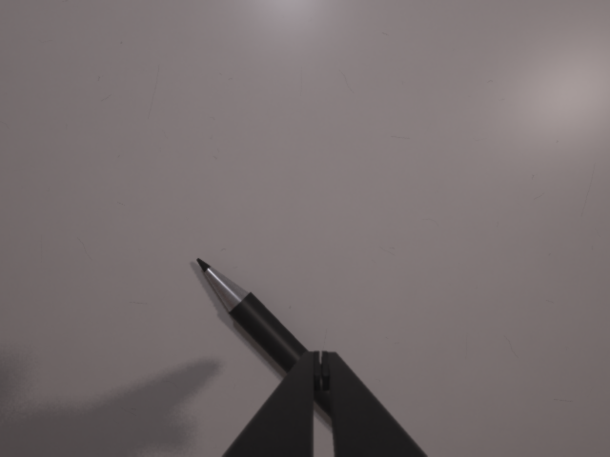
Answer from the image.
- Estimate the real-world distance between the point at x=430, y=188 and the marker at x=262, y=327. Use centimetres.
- That's roughly 12 centimetres.
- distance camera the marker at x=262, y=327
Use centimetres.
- Looks like 22 centimetres.
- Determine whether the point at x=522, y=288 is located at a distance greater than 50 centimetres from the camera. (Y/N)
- N
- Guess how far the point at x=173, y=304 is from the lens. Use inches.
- Depth: 9 inches.
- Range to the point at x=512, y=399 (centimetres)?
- Depth: 23 centimetres.
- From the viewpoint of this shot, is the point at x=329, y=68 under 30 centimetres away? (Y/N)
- Y
